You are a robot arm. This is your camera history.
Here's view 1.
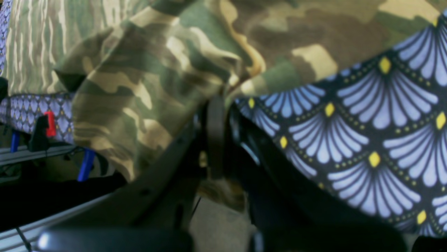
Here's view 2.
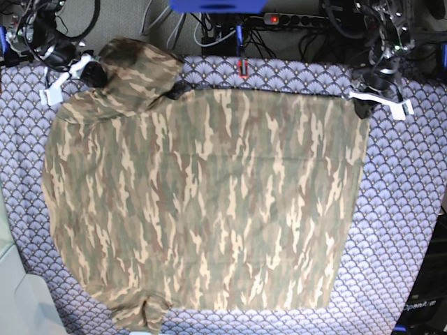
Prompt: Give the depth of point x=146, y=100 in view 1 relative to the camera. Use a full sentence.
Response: From the lens, point x=146, y=100 in view 1 is about 14.2 cm away.

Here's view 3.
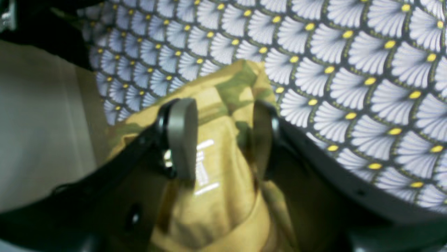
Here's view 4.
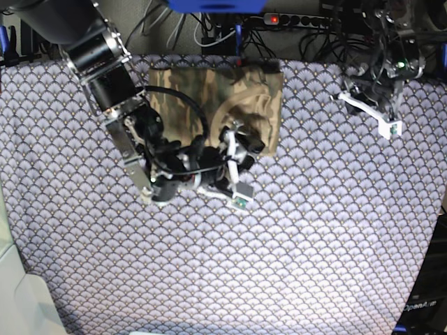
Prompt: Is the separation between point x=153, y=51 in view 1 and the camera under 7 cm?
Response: no

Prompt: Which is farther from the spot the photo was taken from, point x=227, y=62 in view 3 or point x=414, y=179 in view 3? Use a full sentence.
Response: Of point x=227, y=62 in view 3 and point x=414, y=179 in view 3, the more distant from the viewpoint is point x=227, y=62 in view 3.

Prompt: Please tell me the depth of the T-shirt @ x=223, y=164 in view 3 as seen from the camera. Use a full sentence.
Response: Along the camera's viewing axis, the T-shirt @ x=223, y=164 in view 3 is 11.6 cm out.

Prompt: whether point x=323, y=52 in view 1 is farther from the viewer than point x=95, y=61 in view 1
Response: no

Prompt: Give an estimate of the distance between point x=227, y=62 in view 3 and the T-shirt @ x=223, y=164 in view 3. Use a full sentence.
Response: The vector from point x=227, y=62 in view 3 to the T-shirt @ x=223, y=164 in view 3 has a length of 10.4 cm.

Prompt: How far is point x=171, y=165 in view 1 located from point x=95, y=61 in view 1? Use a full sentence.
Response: The direct distance between point x=171, y=165 in view 1 and point x=95, y=61 in view 1 works out to 14.8 cm.

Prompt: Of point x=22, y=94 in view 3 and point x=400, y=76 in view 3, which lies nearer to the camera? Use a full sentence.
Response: Of point x=22, y=94 in view 3 and point x=400, y=76 in view 3, nearest the camera position is point x=400, y=76 in view 3.

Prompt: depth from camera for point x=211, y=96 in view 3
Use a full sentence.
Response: The depth of point x=211, y=96 in view 3 is 12.9 cm.

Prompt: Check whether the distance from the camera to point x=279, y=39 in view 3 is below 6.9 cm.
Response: no

